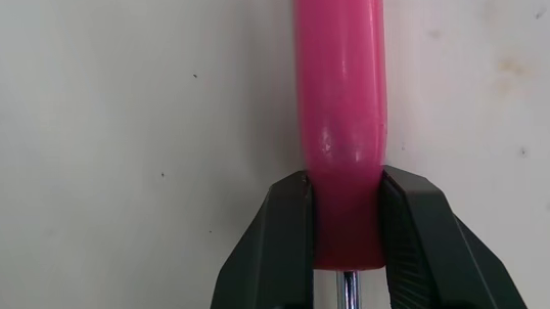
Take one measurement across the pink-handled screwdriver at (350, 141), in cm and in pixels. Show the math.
True size: about 1.8 cm
Edge pixels: (302, 143), (384, 140)
Size in the image = sqrt((384 - 302)^2 + (143 - 140)^2) = 82 px
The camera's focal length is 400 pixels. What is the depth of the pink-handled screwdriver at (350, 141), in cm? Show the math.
Distance from the camera = focal length * true size / size in the image = 400 * 1.8 / 82 = 8.8 cm
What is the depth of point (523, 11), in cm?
10.8
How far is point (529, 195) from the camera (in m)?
0.109
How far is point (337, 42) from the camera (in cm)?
8.6
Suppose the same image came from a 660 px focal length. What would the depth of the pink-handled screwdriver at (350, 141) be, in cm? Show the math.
Distance from the camera = focal length * true size / size in the image = 660 * 1.8 / 82 = 14.5 cm
